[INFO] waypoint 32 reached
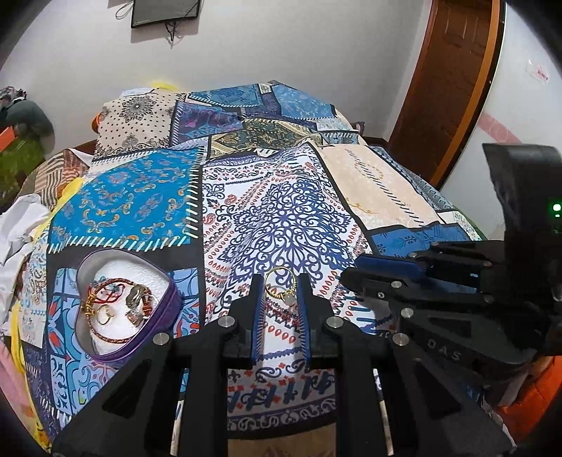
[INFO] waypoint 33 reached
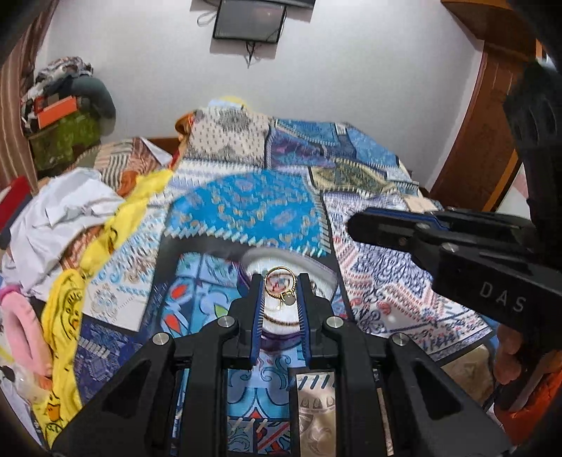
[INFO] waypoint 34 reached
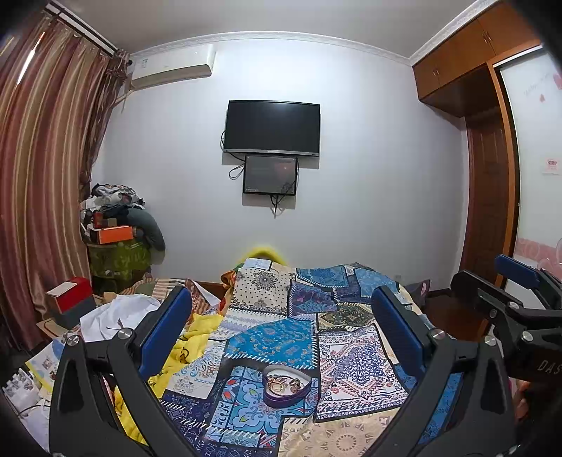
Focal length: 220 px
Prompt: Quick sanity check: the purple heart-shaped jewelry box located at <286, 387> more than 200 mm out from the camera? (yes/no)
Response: Yes

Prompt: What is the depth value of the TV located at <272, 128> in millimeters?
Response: About 1534 mm

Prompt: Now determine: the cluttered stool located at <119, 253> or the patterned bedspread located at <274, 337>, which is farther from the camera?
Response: The cluttered stool

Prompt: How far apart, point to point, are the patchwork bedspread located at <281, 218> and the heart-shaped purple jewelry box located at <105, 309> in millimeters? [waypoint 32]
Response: About 175 mm

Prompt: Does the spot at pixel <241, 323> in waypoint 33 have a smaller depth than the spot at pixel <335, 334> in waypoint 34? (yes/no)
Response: Yes

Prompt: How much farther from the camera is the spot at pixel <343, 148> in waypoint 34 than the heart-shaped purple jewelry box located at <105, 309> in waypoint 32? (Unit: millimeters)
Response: 1513 mm

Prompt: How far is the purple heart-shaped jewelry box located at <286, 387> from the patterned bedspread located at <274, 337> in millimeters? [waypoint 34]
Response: About 191 mm

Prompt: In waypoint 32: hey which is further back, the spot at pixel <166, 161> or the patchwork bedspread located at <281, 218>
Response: The spot at pixel <166, 161>

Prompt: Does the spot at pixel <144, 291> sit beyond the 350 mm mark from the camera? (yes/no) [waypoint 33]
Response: No

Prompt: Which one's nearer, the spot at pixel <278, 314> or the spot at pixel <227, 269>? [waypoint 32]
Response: The spot at pixel <278, 314>

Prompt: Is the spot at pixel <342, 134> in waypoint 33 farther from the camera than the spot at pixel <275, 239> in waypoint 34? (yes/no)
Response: No

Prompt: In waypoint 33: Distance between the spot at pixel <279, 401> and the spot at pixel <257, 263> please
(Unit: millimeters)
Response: About 136 mm

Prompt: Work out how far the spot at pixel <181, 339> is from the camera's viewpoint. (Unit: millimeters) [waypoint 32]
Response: About 69 mm

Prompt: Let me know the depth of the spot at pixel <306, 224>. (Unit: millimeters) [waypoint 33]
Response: About 308 mm

